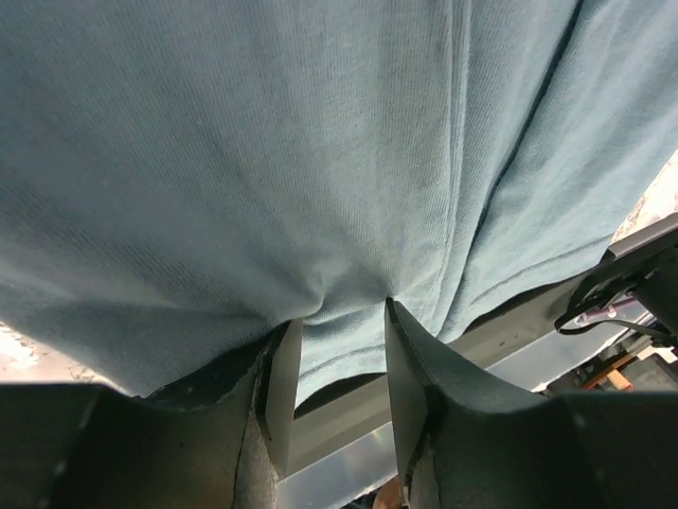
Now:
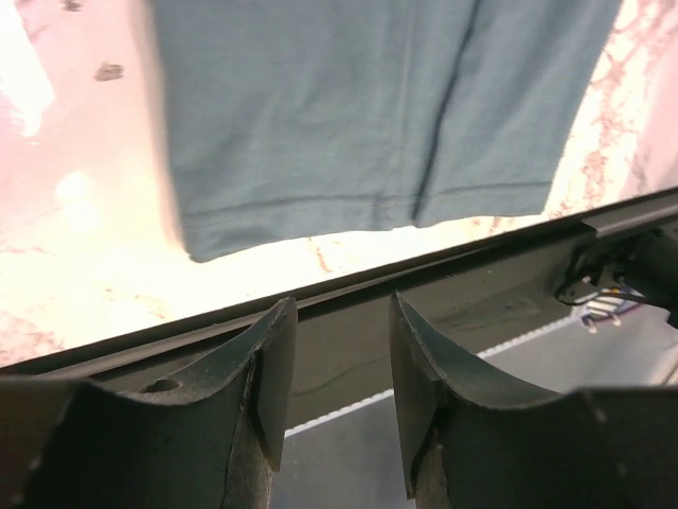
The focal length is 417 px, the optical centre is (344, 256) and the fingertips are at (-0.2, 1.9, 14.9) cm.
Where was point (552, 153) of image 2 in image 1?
[620, 210]
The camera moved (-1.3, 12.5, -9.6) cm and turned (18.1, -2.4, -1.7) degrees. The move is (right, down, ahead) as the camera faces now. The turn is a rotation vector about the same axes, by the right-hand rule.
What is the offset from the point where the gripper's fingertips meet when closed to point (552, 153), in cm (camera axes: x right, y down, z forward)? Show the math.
Match in image 1: (620, 210)
Lens distortion: small
Corrected for the turn = (620, 210) rotated by (-18.1, 2.4, 1.7) degrees = (651, 353)
Parallax in y = 353 - 153 = 200 px
Pixels from centre = 353 - 256 = 97 px
Depth = (focal length · move down - pixels from centre · move ahead) / parallax = (417 · 12.5 - 97 · (-9.6)) / 200 = (5212.5 - (-931.2)) / 200 = 6143.7 / 200 = 30.7 cm
Right of the camera ≈ 15.5 cm
Down from the camera ≈ -7.7 cm
Offset = (right, down, depth) - fingertips = (15.5, -7.7, 30.7) - (-0.2, 1.9, 14.9) = (15.7, -9.6, 15.8) cm
Between the fingers? no
